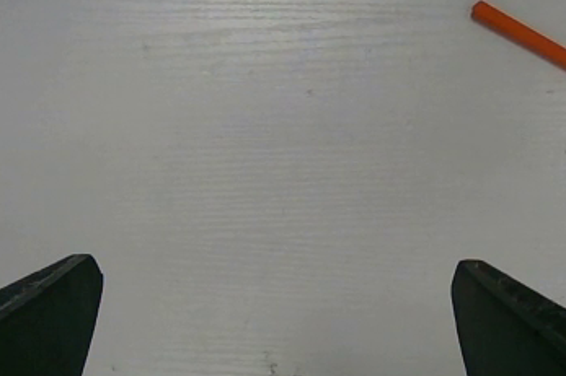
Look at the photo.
The sideways correction needed to align the end effector with the yellow-orange stick at 485,13 is 8cm right.
Along the tool axis, the yellow-orange stick at 485,13 sits beyond the tool tip by 15cm.
